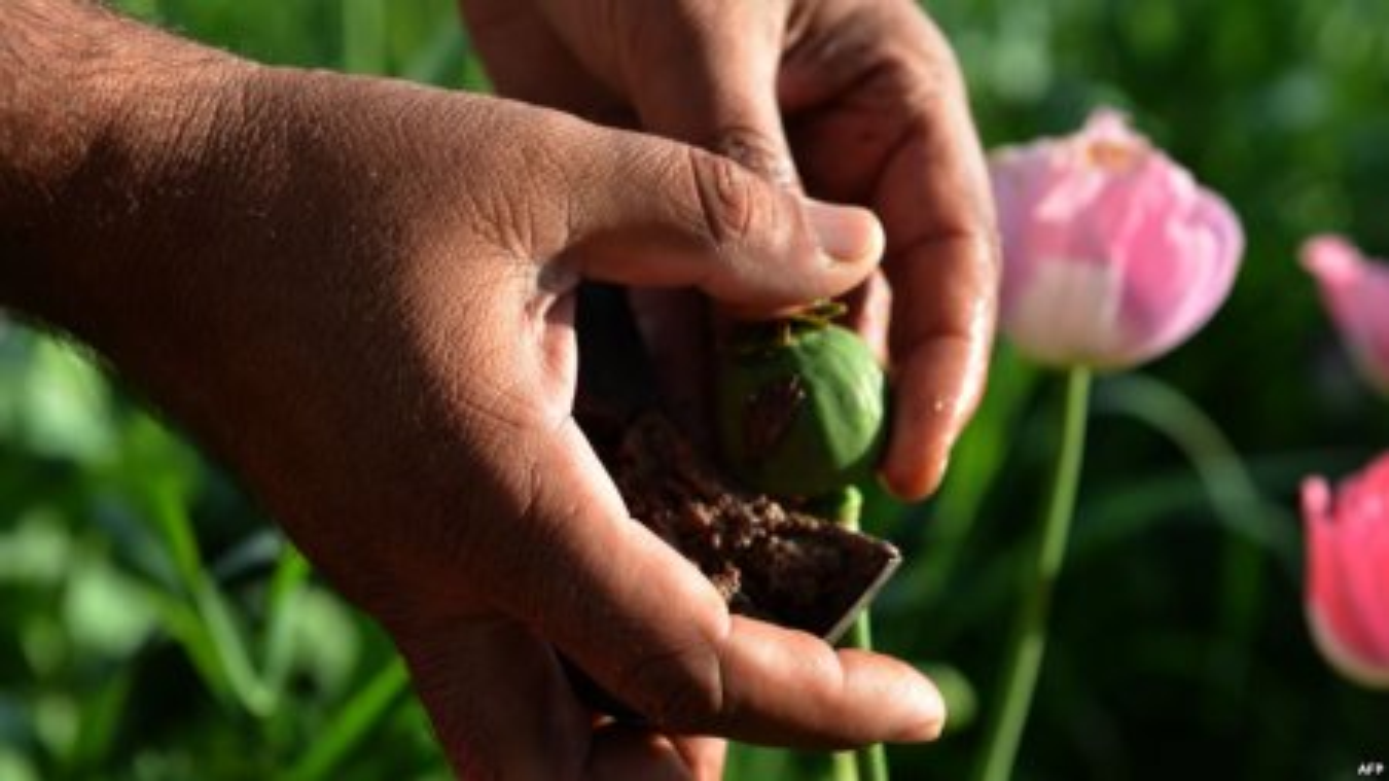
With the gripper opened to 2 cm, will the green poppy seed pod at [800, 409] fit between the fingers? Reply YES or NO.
NO

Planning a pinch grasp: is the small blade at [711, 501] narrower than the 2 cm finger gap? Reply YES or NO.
NO

